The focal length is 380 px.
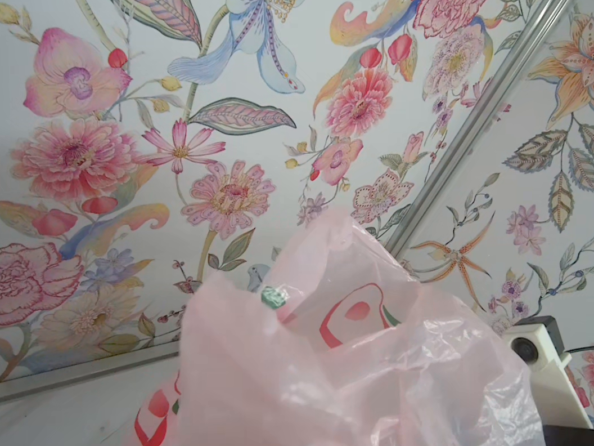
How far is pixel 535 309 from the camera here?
0.718m

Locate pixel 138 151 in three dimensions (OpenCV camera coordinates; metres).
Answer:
(-0.194, -0.083, 0.492)

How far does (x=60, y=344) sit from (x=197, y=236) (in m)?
0.254

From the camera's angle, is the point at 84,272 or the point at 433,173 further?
the point at 433,173

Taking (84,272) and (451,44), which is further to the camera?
(451,44)

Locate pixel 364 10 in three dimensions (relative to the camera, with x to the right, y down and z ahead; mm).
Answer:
(96, -273, 521)

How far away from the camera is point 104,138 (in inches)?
18.17

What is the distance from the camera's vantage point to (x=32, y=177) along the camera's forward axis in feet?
1.469

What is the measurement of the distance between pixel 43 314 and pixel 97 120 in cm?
29.2

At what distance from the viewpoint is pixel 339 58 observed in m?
0.551

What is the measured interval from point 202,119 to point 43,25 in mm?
181

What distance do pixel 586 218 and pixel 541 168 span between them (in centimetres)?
12.1

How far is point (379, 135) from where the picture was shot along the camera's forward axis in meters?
0.699

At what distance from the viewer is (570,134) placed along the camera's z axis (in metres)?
0.668

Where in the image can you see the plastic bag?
[321,431]

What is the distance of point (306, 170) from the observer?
26.22 inches

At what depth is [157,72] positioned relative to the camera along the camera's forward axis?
443 mm
